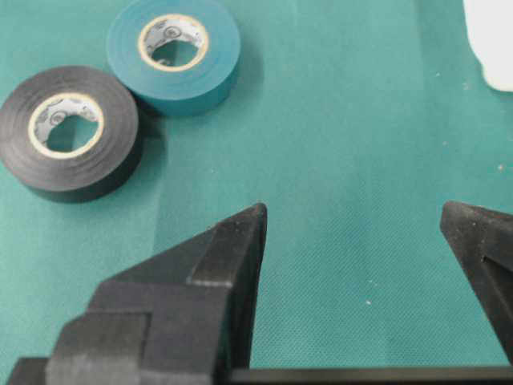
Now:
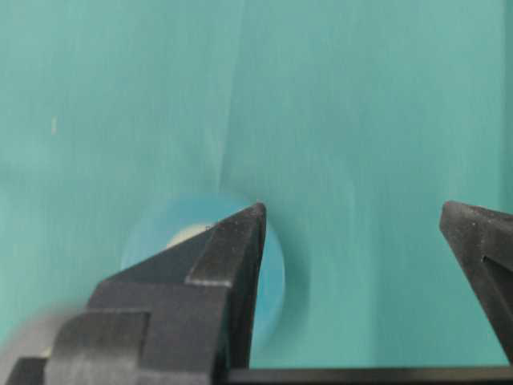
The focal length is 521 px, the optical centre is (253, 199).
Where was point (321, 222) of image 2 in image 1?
[268, 22]
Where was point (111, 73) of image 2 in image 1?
out of view
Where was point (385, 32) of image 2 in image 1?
out of view
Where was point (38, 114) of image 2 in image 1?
out of view
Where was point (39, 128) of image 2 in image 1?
out of view
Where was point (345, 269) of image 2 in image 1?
[290, 53]
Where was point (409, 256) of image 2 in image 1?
[342, 42]
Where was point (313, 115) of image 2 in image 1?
out of view
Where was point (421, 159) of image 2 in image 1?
out of view
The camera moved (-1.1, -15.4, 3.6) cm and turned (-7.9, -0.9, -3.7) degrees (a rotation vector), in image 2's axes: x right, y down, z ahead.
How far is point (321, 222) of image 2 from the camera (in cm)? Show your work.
In image 1: (268, 22)
Lens distortion: small
With the camera's turn undone = (268, 22) rotated by (7.9, 0.9, 3.7) degrees = (292, -61)
Parallax in y = -61 - 222 = -283 px
Pixels from centre = -61 - 199 = -260 px
Depth = (focal length · move down - pixels from centre · move ahead) / parallax = (521 · (-15.4) - (-260) · 3.6) / (-283) = (-8023.4 - (-936)) / (-283) = -7087.4 / (-283) = 25.0 cm
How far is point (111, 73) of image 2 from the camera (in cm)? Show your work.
In image 1: out of view, so can't triangulate
Estimated depth ≈ 26.5 cm
